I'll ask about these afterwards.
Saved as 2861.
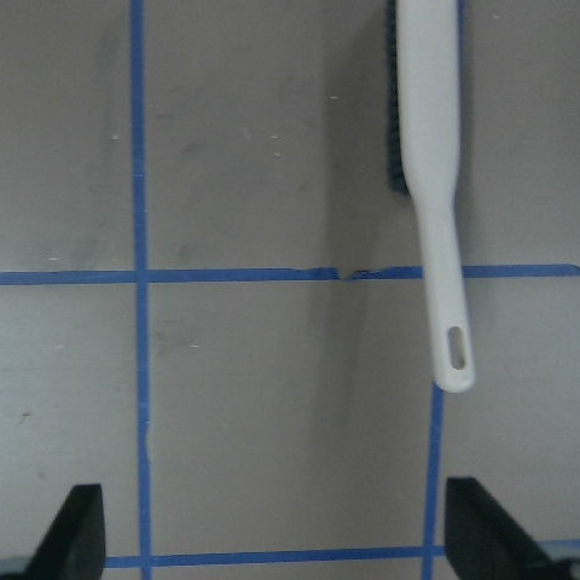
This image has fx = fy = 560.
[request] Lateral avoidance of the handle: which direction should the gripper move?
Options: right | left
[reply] left
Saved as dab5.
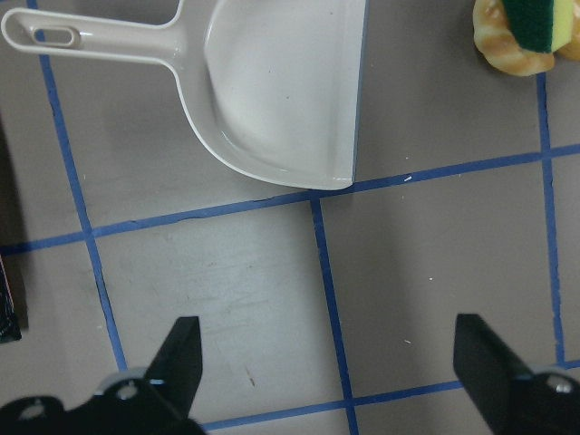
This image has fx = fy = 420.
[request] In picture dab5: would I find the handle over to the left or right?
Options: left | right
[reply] left
